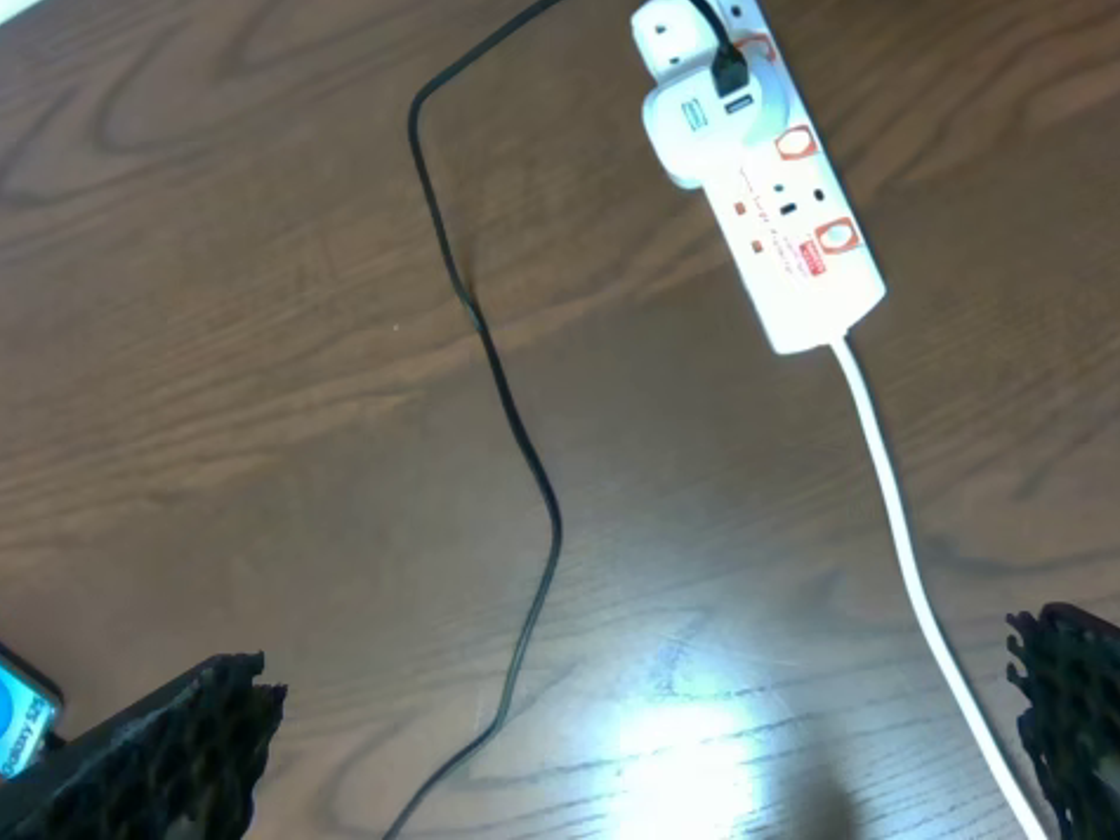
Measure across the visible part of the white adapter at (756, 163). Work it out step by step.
True span ~ 6.6 cm
Edge pixels: (702, 189), (818, 135)
Span in pixels = sqrt((818 - 702)**2 + (189 - 135)**2) = 128 px
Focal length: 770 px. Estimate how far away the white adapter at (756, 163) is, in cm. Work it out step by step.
Distance from the camera = focal length * true span / span in pixels = 770 * 6.6 / 128 = 39.7 cm
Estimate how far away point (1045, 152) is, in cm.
39.8
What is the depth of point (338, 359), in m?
0.474
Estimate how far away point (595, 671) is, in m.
0.447
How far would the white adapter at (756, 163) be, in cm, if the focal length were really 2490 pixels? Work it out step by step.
Distance from the camera = focal length * true span / span in pixels = 2490 * 6.6 / 128 = 128.4 cm
